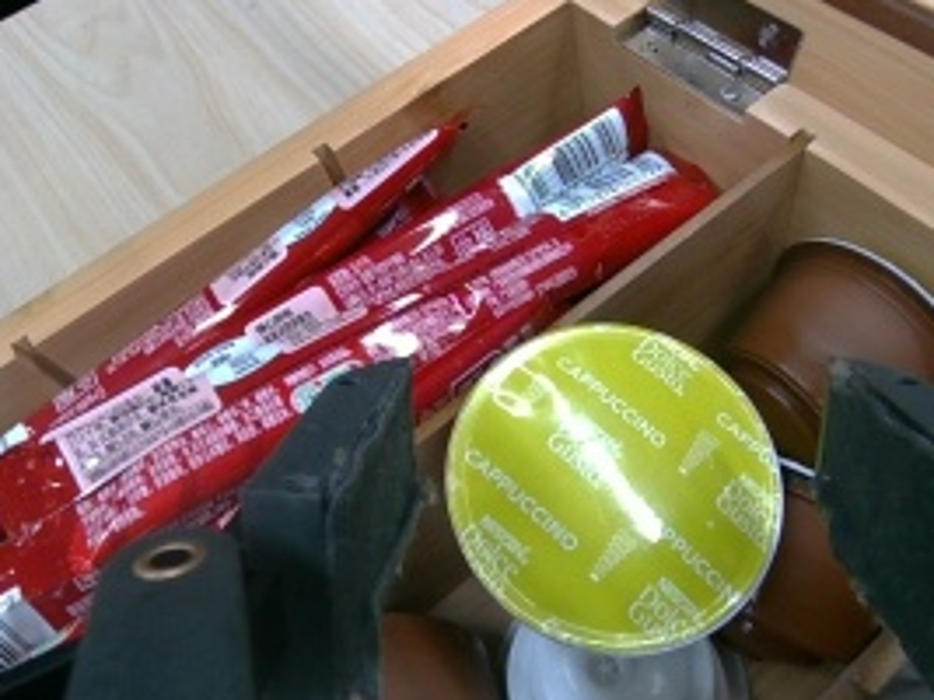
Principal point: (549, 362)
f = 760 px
Determine the vector, in m, from the camera's origin to the lid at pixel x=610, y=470, with components along x forward, y left, z up.
=> (0.117, -0.009, -0.017)
Find the hinge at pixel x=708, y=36 in the camera frame (x forward, y left, z up) and report its coordinates in m.
=> (0.163, -0.034, 0.070)
